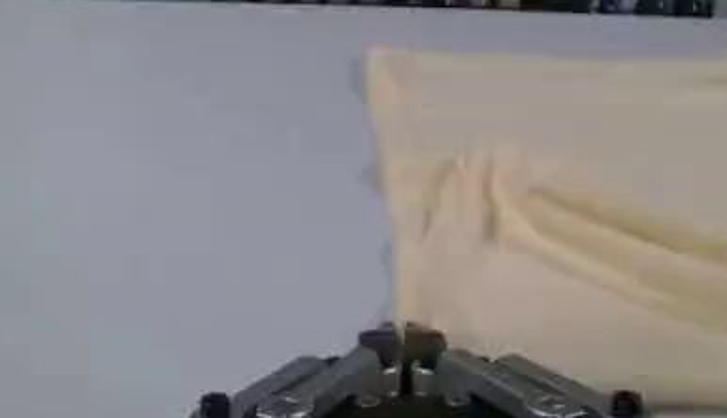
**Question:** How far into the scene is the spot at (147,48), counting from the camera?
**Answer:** The spot at (147,48) sits about 45.8 centimeters away.

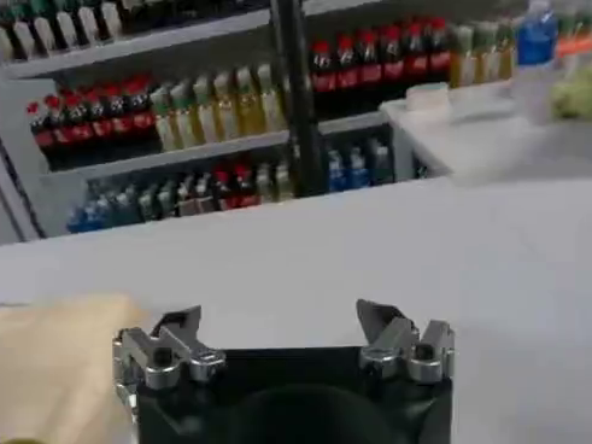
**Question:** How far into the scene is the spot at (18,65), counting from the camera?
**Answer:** The spot at (18,65) sits about 121.9 centimeters away.

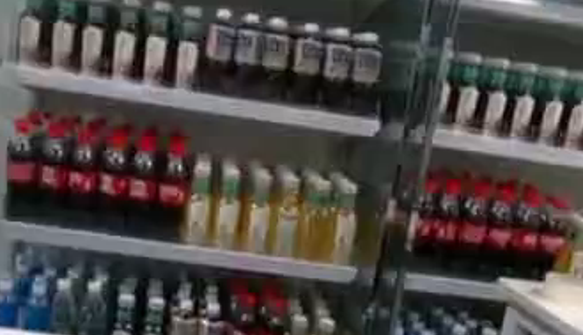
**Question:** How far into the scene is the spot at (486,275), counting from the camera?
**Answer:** The spot at (486,275) sits about 155.6 centimeters away.

